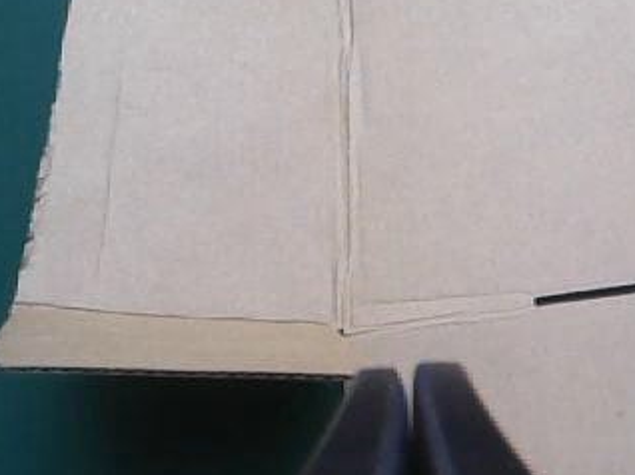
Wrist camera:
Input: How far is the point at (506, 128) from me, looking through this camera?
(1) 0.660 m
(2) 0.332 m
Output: (2) 0.332 m
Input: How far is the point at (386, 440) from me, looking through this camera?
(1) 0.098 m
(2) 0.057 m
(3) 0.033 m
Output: (1) 0.098 m
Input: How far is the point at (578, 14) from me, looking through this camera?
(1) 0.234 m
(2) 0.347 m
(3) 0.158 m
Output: (2) 0.347 m
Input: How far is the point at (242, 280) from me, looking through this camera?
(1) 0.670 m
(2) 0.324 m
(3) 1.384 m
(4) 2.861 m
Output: (2) 0.324 m
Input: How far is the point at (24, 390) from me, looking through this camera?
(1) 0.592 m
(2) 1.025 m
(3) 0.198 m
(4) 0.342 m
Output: (4) 0.342 m
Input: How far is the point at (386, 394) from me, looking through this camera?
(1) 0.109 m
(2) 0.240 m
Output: (1) 0.109 m
